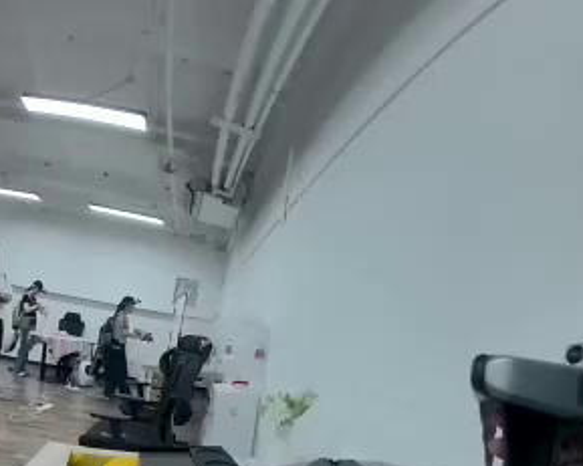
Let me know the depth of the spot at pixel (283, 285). Roughly 1.962 metres from the viewpoint.
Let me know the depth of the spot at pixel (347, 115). Roughly 1.615 metres from the viewpoint.
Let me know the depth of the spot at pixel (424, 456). Roughly 0.538 metres from the viewpoint.
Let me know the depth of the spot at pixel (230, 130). Roughly 2.423 metres from the viewpoint.
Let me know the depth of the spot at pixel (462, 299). Roughly 0.605 metres from the viewpoint.
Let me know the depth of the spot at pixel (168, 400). Roughly 1.676 metres from the viewpoint.
